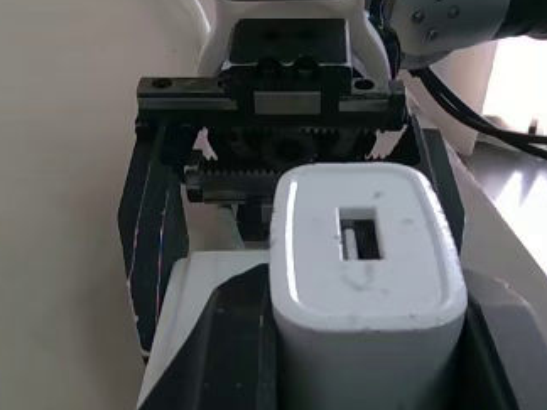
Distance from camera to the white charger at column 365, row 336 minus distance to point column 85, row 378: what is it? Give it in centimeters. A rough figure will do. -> -10 centimeters
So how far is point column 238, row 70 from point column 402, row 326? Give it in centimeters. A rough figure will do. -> 13 centimeters
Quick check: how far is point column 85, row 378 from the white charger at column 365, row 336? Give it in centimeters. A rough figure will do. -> 12 centimeters
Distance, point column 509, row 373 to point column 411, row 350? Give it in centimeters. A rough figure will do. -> 1 centimeter
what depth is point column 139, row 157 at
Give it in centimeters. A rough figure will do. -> 19 centimeters
